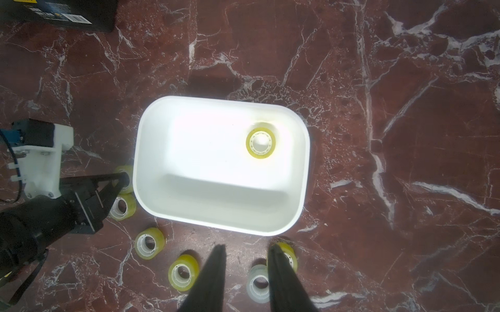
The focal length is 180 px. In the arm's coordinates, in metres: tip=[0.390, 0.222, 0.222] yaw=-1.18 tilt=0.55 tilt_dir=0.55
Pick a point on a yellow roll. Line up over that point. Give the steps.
Yellow roll: at (183, 284)
Where the gripper would land: (258, 196)
Offset right in the image ~ -0.127 m
Offset up in the image ~ -0.140 m
Image right, in the arm's axes = (cos(yaw), sin(yaw)) = (cos(-1.18), sin(-1.18)) = (0.381, -0.925)
Image up, in the arm's axes = (-sin(yaw), cos(yaw)) = (0.925, 0.381)
Move = offset right * image right + offset up * image up = -0.127 * (0.381, -0.925) + (-0.140) * (0.925, 0.381) = (-0.178, 0.064) m
New position = tip + move = (0.390, 0.222) + (-0.178, 0.064) = (0.212, 0.286) m
Length of the move = sqrt((-0.178)**2 + 0.064**2) = 0.189 m
Lined up already (within 0.02 m)? 0.189 >= 0.02, so no
